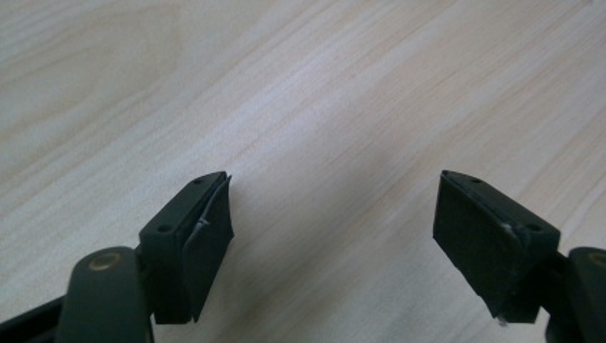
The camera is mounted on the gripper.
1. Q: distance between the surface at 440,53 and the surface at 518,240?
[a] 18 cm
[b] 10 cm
[b]
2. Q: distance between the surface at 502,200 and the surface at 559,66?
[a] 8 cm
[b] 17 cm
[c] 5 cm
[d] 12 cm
[d]
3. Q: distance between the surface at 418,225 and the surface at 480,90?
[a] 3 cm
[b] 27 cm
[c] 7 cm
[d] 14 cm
[c]
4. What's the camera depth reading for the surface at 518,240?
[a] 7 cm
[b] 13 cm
[a]
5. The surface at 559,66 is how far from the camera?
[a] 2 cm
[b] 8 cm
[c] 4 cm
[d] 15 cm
[d]
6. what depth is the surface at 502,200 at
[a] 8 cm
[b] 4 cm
[a]
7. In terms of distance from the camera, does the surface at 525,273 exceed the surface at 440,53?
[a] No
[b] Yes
[a]
